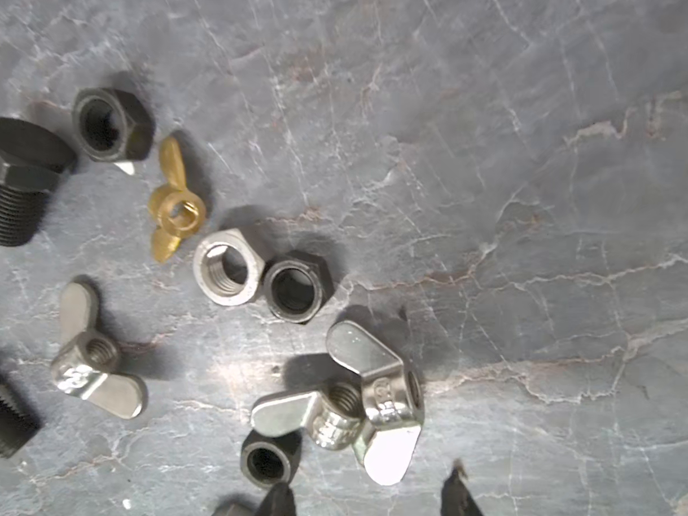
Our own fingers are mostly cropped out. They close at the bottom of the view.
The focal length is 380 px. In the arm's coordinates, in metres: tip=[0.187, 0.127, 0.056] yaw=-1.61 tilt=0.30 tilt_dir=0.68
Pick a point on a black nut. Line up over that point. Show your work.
Black nut: pixel (269, 462)
Spot straight below the gripper: (380, 423)
Offset right in the picture ~ -0.046 m
Offset up in the picture ~ -0.028 m
Picture right, in the arm's axes = (cos(yaw), sin(yaw)) = (cos(-1.61), sin(-1.61)) = (-0.039, -0.999)
Picture up, in the arm's axes = (-sin(yaw), cos(yaw)) = (0.999, -0.039)
Move = offset right * picture right + offset up * picture up = -0.046 * (-0.039, -0.999) + (-0.028) * (0.999, -0.039) = (-0.026, 0.047) m
Target = tip + move = (0.187, 0.127) + (-0.026, 0.047) = (0.161, 0.174) m
Distance to move = sqrt((-0.026)**2 + 0.047**2) = 0.054 m
Lined up before moving (within 0.02 m)? 0.054 >= 0.02, so no
